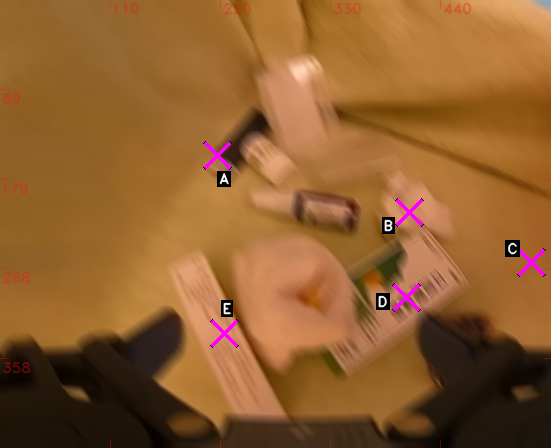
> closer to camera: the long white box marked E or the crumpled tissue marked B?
The long white box
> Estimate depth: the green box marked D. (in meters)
0.245 metres
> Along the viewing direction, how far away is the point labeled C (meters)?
0.294 metres
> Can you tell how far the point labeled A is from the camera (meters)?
0.346 metres
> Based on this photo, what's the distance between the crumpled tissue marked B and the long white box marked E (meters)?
0.162 metres
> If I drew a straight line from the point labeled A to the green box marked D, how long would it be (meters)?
0.206 metres
